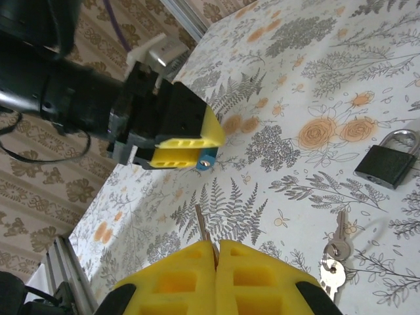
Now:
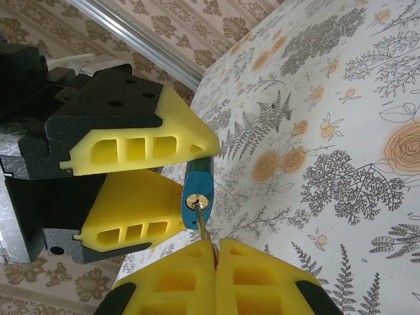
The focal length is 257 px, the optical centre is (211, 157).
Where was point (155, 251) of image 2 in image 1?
[137, 171]
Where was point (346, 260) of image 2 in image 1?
[255, 191]
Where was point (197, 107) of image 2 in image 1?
[195, 60]
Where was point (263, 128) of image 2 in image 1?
[239, 95]
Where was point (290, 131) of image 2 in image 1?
[255, 103]
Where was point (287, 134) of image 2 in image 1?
[252, 105]
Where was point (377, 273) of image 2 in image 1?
[267, 199]
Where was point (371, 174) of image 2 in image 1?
[287, 144]
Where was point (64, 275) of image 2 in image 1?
[58, 178]
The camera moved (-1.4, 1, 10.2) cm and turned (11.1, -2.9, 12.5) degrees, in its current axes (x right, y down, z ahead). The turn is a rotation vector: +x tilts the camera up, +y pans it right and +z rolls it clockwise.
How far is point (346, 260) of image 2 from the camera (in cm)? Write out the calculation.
Same point in image 1: (255, 191)
Lens distortion: small
Without the rotation = (255, 191) rotated by (-11.1, 2.9, -12.5) degrees = (283, 231)
Parallax in x = 283 - 346 = -63 px
Pixels from centre = 283 - 211 = 72 px
Depth = (focal length * move right - pixels from centre * move ahead) / parallax = (257 * (-1.4) - 72 * 10.2) / (-63) = (-359.8 - 734.4) / (-63) = -1094.2 / (-63) = 17.4 cm
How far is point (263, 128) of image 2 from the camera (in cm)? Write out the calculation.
Same point in image 1: (239, 95)
Lens distortion: small
Without the rotation = (239, 95) rotated by (-11.1, 2.9, -12.5) degrees = (243, 140)
Parallax in x = 243 - 263 = -20 px
Pixels from centre = 243 - 211 = 32 px
Depth = (focal length * move right - pixels from centre * move ahead) / parallax = (257 * (-1.4) - 32 * 10.2) / (-20) = (-359.8 - 326.4) / (-20) = -686.2 / (-20) = 34.3 cm
